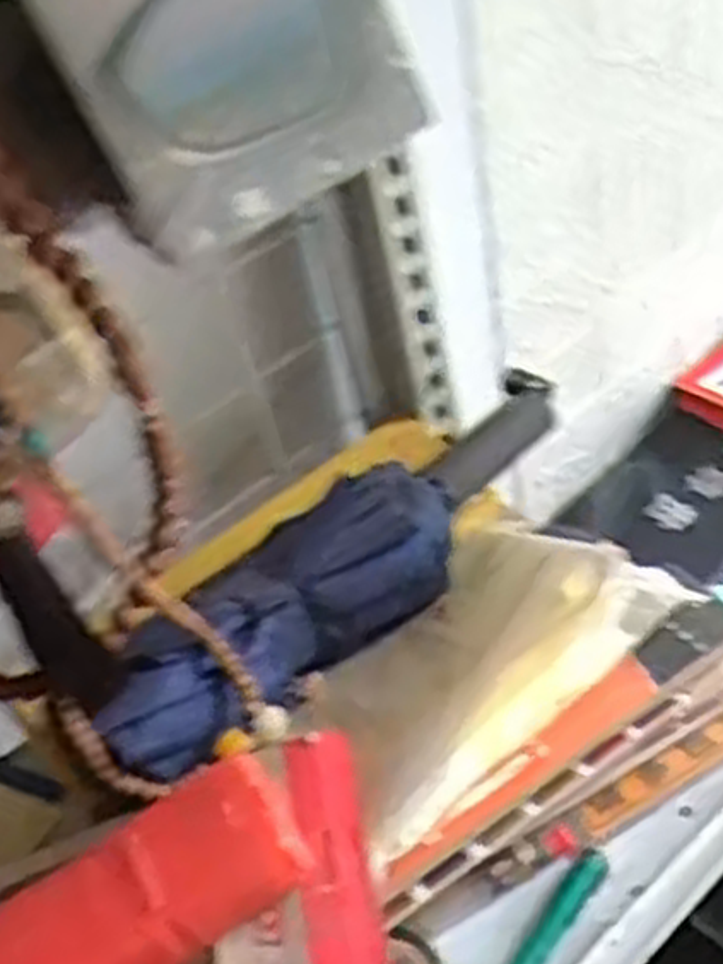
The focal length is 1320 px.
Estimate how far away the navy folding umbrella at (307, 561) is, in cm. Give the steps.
Endpoints: (101, 740), (552, 419)
True span ≈ 29.5 cm
Span in the image = √((552 − 101)² + (740 − 419)²) = 554 px
Depth = focal length × true span / span in the image = 1320 × 29.5 / 554 = 70.3 cm
